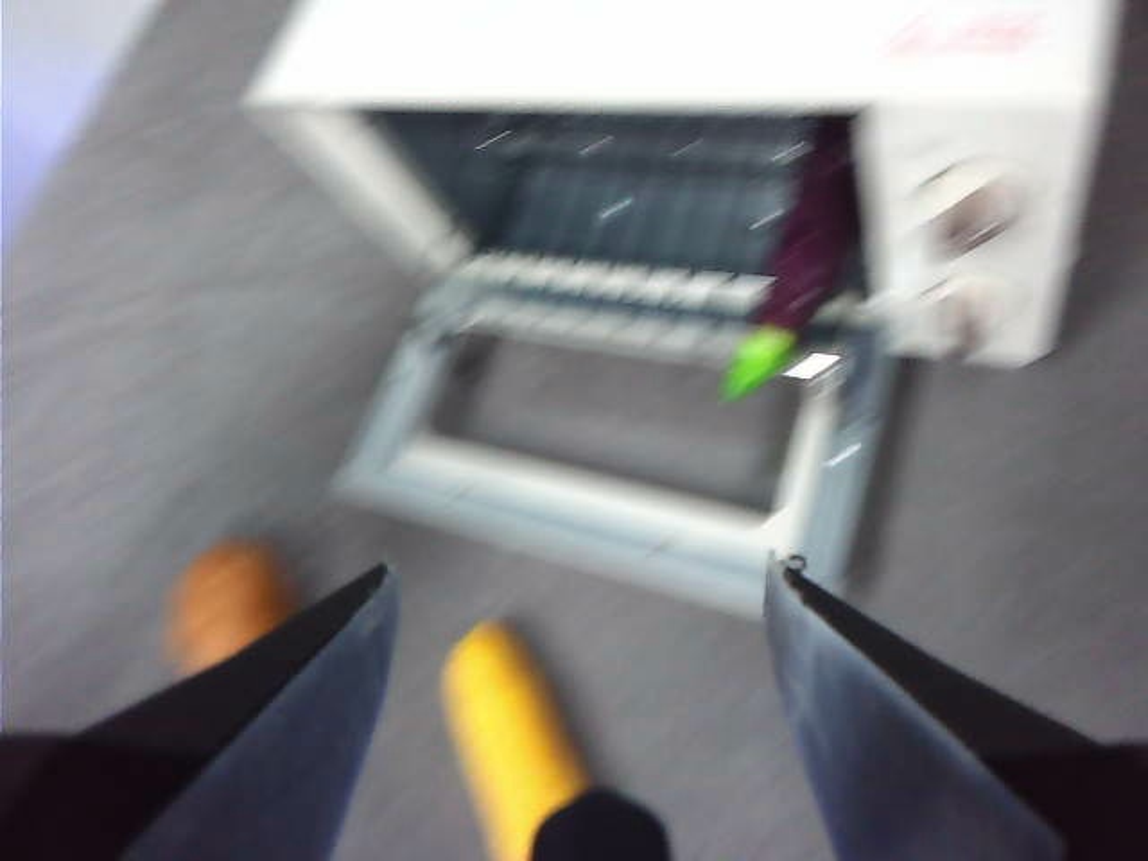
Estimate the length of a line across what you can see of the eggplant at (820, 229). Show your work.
Actual size ~ 10.8 cm
Endpoints: (769, 377), (851, 145)
Size in the image = sqrt((851 - 769)**2 + (377 - 145)**2) = 246 px
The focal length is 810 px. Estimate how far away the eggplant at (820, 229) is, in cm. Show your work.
Distance from the camera = focal length * actual size / size in the image = 810 * 10.8 / 246 = 35.6 cm
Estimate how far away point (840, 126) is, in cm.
36.7
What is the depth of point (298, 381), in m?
0.600
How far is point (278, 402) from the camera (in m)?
0.598
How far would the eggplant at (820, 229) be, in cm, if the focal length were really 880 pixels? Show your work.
Distance from the camera = focal length * actual size / size in the image = 880 * 10.8 / 246 = 38.6 cm
